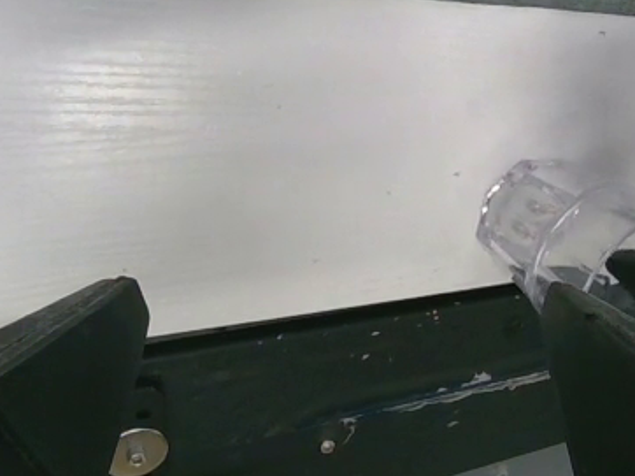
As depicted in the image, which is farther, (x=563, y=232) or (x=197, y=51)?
(x=563, y=232)

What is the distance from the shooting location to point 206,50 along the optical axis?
27.0 cm

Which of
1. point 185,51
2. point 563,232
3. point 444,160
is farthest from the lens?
point 444,160

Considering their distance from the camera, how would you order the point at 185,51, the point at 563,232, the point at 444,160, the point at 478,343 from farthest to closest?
the point at 478,343 → the point at 444,160 → the point at 563,232 → the point at 185,51

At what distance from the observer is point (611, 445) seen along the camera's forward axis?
10.8cm

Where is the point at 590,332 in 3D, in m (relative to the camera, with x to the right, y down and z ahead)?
(0.048, 0.017, 0.118)

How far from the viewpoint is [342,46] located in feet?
0.949

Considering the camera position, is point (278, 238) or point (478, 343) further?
point (478, 343)

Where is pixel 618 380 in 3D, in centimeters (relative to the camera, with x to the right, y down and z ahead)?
(4.7, 2.2, 10.5)

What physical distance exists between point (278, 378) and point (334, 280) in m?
0.060

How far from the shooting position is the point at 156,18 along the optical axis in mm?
257

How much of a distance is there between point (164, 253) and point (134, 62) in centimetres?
8.4

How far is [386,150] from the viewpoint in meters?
0.321

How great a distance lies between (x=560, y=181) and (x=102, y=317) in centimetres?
26.0

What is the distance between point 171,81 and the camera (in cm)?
27.0

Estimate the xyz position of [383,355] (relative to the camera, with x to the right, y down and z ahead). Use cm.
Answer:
(3.6, 6.4, 37.7)

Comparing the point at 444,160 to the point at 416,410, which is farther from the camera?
the point at 416,410

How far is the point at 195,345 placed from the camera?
33.2cm

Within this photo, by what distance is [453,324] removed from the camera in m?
0.388

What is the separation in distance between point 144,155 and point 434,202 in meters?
0.145

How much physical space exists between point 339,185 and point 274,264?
48 millimetres

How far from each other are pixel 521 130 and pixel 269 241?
14.1cm

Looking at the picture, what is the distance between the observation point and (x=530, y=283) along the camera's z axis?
33.1 centimetres
